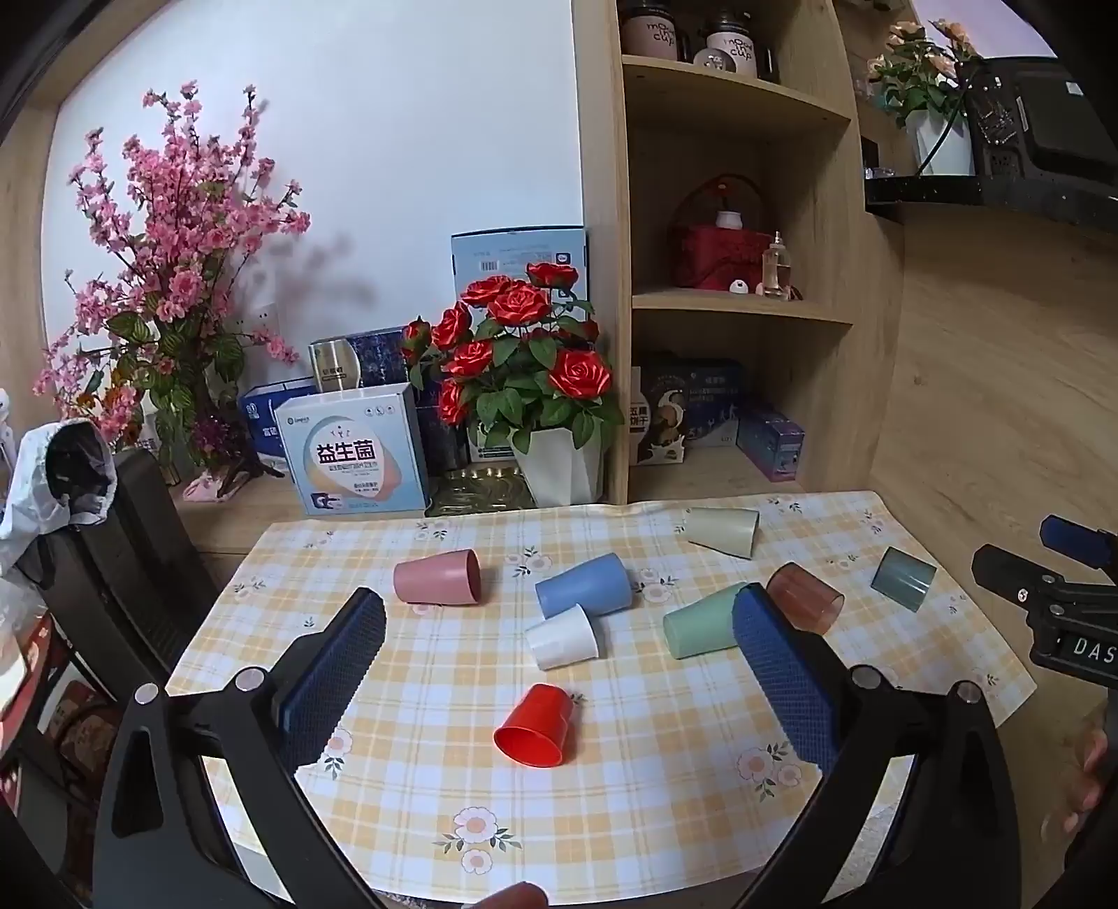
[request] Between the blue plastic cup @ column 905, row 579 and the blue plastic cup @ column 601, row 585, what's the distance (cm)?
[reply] 43.5
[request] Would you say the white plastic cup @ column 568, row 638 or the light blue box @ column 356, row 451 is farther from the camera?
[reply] light blue box
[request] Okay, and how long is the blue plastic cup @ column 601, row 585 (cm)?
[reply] 10.7
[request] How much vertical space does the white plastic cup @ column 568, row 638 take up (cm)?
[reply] 6.2
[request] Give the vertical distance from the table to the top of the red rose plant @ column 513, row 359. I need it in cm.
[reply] 37.2
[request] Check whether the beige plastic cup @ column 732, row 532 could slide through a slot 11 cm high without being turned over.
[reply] Yes.
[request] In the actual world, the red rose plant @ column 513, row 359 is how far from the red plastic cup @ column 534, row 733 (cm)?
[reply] 46.9
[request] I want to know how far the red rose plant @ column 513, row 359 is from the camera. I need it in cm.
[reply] 59.0
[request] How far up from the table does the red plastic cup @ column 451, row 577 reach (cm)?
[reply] 7.0
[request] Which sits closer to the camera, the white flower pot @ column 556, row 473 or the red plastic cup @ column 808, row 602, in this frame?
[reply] red plastic cup
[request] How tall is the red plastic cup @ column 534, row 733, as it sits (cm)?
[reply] 6.2
